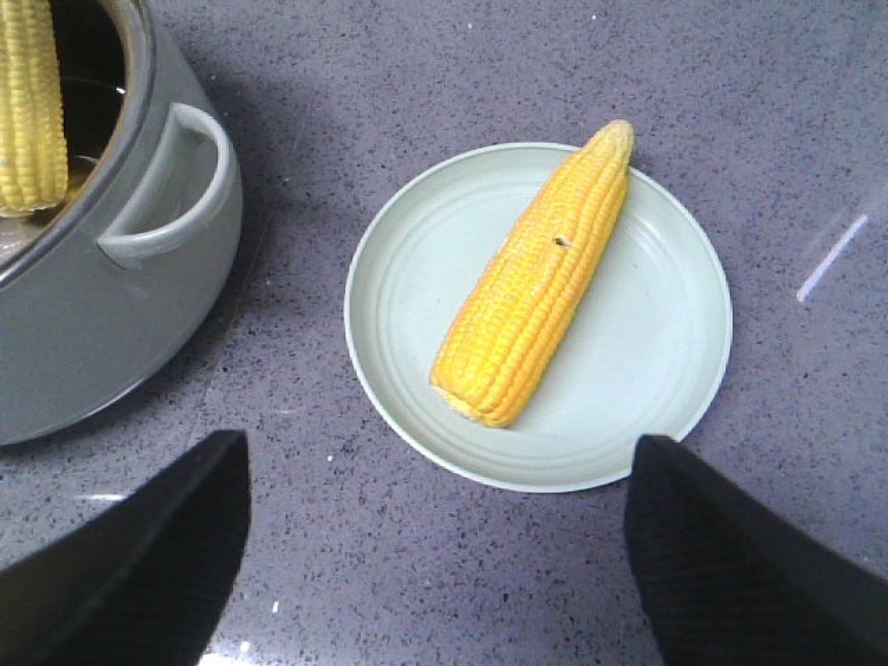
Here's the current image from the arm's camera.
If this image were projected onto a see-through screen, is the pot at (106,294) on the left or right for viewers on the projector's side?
left
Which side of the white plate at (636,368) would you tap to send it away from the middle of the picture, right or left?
left
